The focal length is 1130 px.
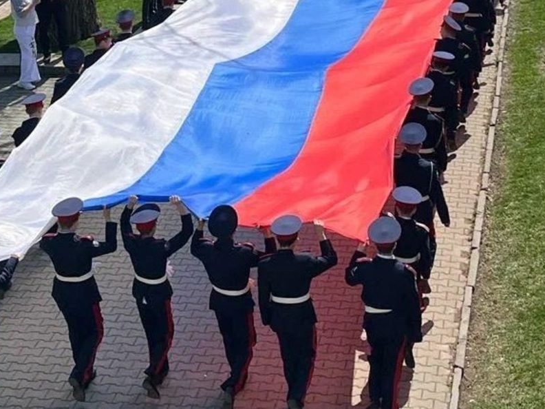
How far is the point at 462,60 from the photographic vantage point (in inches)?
400

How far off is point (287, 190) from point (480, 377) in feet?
5.80

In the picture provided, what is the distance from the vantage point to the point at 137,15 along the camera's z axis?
15777 mm

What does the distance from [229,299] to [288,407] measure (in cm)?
76

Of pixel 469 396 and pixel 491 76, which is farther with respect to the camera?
pixel 491 76

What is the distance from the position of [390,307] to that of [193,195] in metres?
1.51

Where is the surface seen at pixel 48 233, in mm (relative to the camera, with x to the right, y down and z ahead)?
(-1488, 194, 7519)

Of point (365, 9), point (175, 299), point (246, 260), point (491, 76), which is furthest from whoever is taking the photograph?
point (491, 76)

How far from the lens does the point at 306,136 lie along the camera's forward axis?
26.4ft

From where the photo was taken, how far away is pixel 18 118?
12.3 metres

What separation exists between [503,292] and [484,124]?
3345 mm

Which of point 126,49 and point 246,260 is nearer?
point 246,260

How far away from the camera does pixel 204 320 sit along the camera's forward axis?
8.27 m

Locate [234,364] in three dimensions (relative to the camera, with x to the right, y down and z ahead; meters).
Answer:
(-0.24, 1.02, 7.20)

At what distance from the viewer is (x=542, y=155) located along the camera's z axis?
1045 centimetres

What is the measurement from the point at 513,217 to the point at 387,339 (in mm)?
3030

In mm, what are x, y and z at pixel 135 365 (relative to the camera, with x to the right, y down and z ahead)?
(-937, 1108, 7752)

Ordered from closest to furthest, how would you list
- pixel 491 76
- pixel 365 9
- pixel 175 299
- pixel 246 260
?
pixel 246 260 < pixel 175 299 < pixel 365 9 < pixel 491 76

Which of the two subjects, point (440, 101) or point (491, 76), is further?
point (491, 76)

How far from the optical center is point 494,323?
7948 mm

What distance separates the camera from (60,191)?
7325 mm

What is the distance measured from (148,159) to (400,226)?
1.88 m

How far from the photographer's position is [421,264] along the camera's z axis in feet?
24.8
